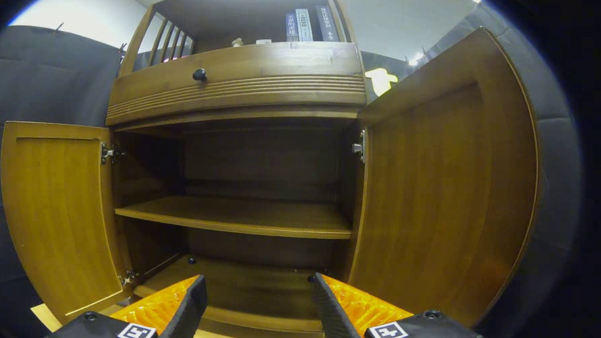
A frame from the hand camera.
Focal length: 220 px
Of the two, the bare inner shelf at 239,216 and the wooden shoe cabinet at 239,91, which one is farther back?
The bare inner shelf is more distant.
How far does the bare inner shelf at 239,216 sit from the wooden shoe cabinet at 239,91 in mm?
About 270 mm, straight-line.
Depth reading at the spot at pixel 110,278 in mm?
About 289 mm from the camera.
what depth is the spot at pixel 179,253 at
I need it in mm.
It's 613 mm away.
